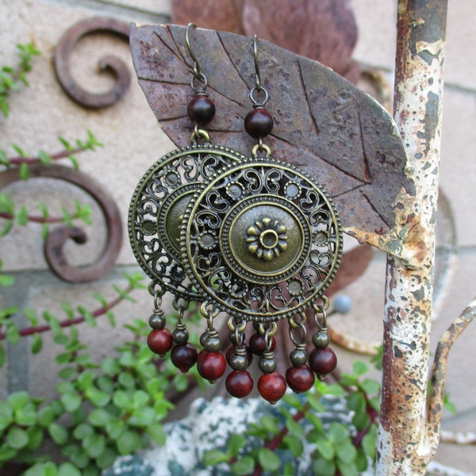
**Question:** Is the rusty metal scroll ornament at (102, 64) less than 480 millimetres from the camera? (yes/no)
**Answer:** Yes

**Question:** Give the depth of the dark wood bead at (271, 386) relative to the camera. Roughly is fine.
**Answer:** Along the camera's viewing axis, the dark wood bead at (271, 386) is 142 millimetres out.

**Question:** Estimate, in the real 3D scene, the distance from the rusty metal scroll ornament at (102, 64) to the pair of earrings at (236, 249). Roughly is fine.
**Answer:** distance from the rusty metal scroll ornament at (102, 64) to the pair of earrings at (236, 249) is roughly 128 millimetres

**Question:** Find the depth of the round filigree pendant at (261, 239). Roughly is fine.
**Answer:** The depth of the round filigree pendant at (261, 239) is 139 millimetres.

**Question:** Distance of the rusty metal leaf at (297, 113) from camera < 80 millimetres? (yes/no)
**Answer:** No

**Question:** Guess how far the surface at (219, 128) is from the lens. Roughly is fine.
**Answer:** The depth of the surface at (219, 128) is 149 millimetres.

**Question:** Estimate how far from the lens the pair of earrings is. Roughly is fine.
**Answer:** The camera sees the pair of earrings at a depth of 140 millimetres.

